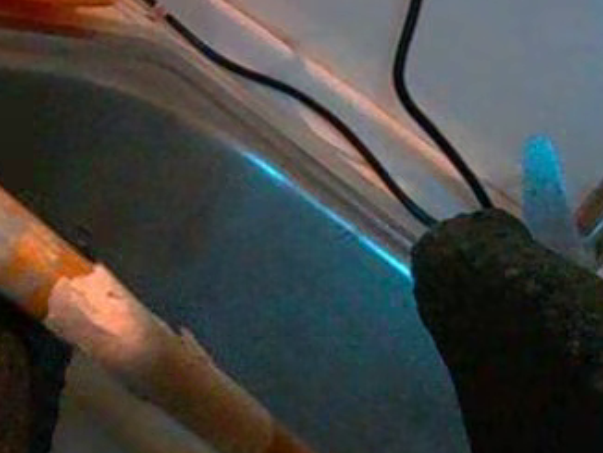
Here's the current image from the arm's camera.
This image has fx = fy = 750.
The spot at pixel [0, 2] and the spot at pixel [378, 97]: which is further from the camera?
spot at pixel [378, 97]
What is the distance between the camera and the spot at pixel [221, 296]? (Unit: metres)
0.407
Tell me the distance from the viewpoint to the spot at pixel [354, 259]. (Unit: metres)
0.384
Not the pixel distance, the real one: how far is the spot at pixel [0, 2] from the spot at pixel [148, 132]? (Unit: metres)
0.098
